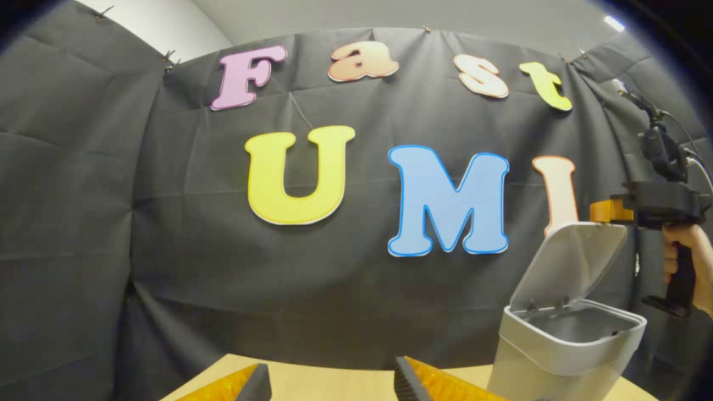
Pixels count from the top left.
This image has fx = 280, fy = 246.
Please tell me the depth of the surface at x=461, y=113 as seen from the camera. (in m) 0.806
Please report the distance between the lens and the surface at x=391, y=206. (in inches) 29.4
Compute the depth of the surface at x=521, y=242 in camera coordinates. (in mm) 688
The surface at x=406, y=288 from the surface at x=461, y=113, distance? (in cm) 64.2
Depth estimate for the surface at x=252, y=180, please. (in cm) 80.3
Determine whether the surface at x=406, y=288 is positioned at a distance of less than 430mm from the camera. Nope.
